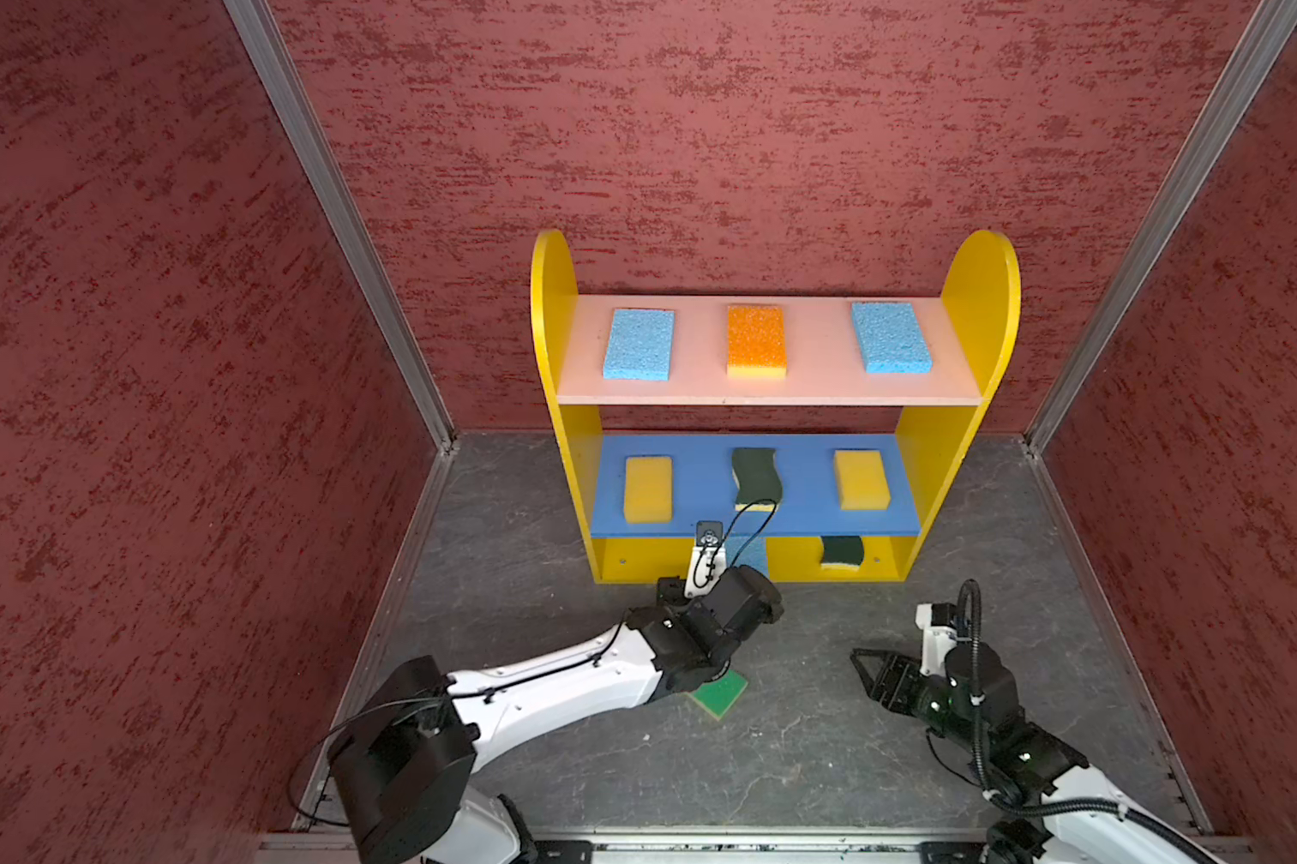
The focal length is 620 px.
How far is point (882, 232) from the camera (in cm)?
93.6
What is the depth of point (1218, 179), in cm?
83.0
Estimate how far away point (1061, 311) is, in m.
1.047
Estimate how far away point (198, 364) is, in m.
0.677
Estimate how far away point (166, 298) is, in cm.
63.8
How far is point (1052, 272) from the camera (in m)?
0.992
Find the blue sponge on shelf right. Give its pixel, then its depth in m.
(890, 339), 0.759 m
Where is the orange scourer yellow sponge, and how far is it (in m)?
(755, 335), 0.748 m
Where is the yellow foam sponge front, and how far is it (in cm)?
(863, 484), 93.9 cm
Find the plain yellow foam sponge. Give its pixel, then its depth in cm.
(648, 480), 95.3 cm
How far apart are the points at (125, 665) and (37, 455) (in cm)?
21.5
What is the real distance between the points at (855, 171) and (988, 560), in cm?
65.0
